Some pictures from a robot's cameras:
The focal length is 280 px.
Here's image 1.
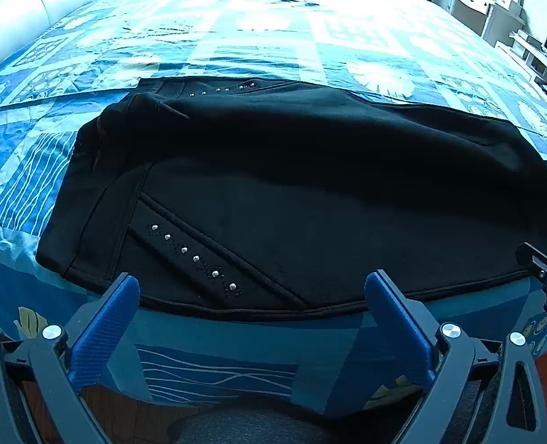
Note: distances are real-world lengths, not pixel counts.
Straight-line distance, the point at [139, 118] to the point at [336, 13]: 66.0 cm.
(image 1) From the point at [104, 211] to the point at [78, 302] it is 8.5 cm.
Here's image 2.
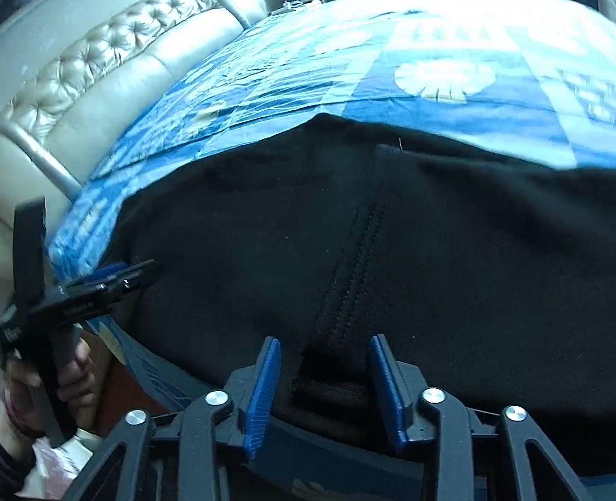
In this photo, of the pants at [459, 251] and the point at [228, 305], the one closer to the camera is the pants at [459, 251].
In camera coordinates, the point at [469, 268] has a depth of 11.5 cm.
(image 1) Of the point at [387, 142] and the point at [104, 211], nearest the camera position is the point at [104, 211].
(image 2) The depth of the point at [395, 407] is 6.8 cm.
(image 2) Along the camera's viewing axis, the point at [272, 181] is 22.0 cm out.
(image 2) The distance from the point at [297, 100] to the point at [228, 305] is 28.1 cm.
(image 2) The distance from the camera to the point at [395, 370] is 8.5 cm.
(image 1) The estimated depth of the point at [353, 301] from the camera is 18.8 cm.
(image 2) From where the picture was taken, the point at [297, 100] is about 33.1 cm away.
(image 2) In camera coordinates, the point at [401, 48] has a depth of 33.6 cm.
